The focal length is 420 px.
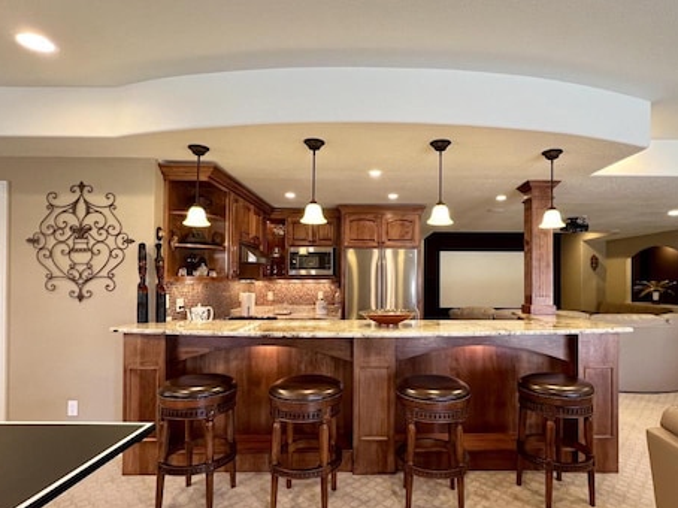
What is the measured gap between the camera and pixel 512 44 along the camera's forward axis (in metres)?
2.13

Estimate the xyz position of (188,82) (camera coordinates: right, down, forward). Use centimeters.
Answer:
(-88, -101, 265)

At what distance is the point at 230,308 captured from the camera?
5.20 meters

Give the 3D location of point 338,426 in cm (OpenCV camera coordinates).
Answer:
(0, 125, 298)

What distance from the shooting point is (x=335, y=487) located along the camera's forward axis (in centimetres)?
258

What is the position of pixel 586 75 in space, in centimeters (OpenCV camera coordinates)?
(144, -104, 238)

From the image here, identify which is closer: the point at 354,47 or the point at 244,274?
the point at 354,47

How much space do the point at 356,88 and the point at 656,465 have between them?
7.51 ft

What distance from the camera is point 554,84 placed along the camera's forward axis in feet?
8.08

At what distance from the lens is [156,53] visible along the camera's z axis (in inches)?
95.0

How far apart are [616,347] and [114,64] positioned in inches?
143

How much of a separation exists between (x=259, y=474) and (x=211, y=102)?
7.91 feet

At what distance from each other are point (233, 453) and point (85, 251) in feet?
6.31

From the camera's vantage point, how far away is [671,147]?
11.4 ft

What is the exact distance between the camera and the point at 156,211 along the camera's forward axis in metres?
3.41

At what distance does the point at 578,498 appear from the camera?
2.40 meters

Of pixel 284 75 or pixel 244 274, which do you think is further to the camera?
pixel 244 274

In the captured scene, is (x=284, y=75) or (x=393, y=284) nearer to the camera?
(x=284, y=75)

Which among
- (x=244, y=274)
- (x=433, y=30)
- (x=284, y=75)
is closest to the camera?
(x=433, y=30)

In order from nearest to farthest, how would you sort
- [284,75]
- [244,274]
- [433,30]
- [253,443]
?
[433,30] → [284,75] → [253,443] → [244,274]

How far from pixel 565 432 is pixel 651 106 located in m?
2.34

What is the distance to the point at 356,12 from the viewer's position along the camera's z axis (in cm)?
198

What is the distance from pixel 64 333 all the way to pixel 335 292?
11.0ft
